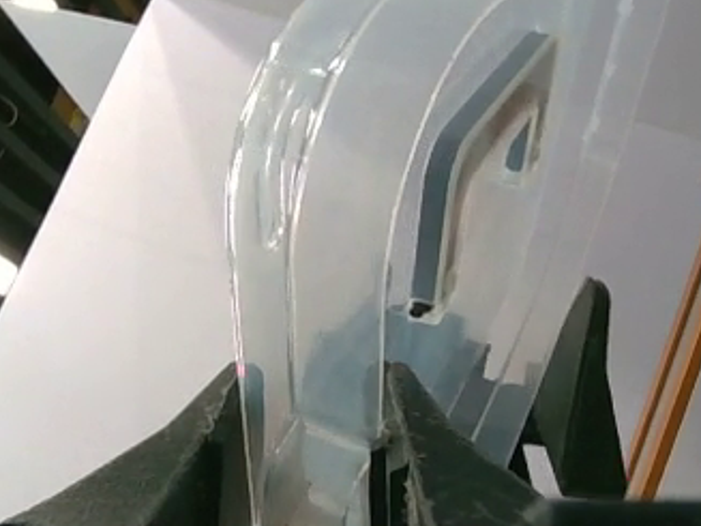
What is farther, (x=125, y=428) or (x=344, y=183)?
(x=125, y=428)

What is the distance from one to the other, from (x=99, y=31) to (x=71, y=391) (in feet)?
1.778

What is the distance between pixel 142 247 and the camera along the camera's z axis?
0.913m

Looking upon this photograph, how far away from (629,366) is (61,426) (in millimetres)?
576

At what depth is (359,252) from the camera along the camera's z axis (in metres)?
0.129

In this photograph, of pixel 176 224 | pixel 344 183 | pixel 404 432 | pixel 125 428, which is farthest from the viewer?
pixel 176 224

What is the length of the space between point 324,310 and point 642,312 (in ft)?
2.472

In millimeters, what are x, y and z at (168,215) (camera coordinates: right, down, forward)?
(-197, -51, 919)

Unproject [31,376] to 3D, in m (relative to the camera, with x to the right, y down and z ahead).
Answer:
(-0.338, 0.120, 0.890)

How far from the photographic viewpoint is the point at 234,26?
97.5cm

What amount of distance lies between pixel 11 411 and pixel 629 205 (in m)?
0.675

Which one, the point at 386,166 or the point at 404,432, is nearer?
the point at 404,432

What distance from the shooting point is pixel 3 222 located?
278.9 centimetres

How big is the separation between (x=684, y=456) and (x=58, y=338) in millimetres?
642

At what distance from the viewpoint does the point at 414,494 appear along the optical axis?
8.6 cm

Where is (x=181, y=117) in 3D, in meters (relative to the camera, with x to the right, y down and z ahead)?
(-0.190, -0.163, 0.952)

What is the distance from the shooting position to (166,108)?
0.959m

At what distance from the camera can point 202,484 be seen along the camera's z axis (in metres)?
0.094

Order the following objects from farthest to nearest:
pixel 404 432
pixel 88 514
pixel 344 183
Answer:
pixel 344 183 > pixel 404 432 > pixel 88 514

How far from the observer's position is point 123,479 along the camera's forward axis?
89 mm

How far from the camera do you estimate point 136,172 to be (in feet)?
3.088

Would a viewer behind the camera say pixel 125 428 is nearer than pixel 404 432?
No
